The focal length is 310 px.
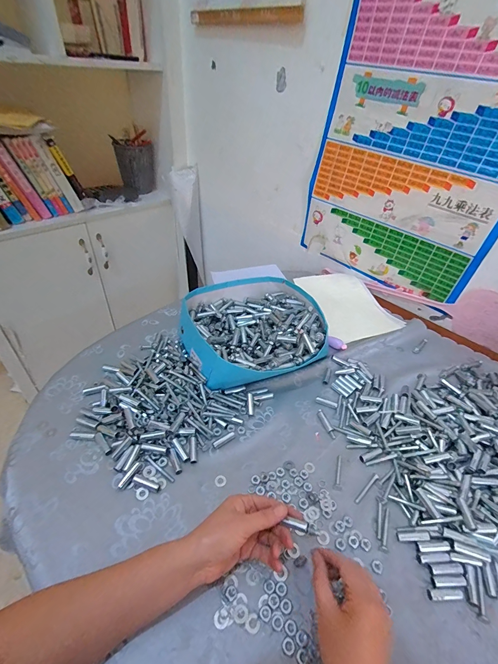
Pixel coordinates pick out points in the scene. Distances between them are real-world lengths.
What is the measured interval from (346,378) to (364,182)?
499 millimetres

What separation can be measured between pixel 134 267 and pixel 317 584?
1.226m

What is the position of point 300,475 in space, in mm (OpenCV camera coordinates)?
(78, 217, 463)

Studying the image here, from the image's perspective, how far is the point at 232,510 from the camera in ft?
1.175

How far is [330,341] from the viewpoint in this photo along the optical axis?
677 mm

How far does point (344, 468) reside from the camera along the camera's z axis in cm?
47.5

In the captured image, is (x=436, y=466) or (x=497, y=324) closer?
(x=436, y=466)

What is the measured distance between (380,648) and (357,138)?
89.1 centimetres

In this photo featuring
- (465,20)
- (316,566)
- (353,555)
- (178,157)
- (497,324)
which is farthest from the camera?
(178,157)

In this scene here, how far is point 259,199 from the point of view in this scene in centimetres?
110.4

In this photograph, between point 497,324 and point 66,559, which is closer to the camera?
point 66,559

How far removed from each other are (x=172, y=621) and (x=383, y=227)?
0.848 m

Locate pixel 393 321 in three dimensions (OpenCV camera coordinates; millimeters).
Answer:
(367, -26, 782)

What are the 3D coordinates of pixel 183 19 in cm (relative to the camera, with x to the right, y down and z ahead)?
(-20.4, -97.0, 95.3)

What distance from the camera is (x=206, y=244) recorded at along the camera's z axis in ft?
4.352

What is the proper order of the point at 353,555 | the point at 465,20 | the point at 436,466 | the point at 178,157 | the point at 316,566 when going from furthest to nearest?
the point at 178,157, the point at 465,20, the point at 436,466, the point at 353,555, the point at 316,566

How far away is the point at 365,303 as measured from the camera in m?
0.829

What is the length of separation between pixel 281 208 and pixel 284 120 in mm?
259

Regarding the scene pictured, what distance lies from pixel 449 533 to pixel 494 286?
539mm

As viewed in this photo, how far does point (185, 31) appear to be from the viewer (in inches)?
37.88

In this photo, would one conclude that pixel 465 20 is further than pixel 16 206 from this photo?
No

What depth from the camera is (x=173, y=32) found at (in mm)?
967

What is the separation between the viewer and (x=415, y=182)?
27.06 inches
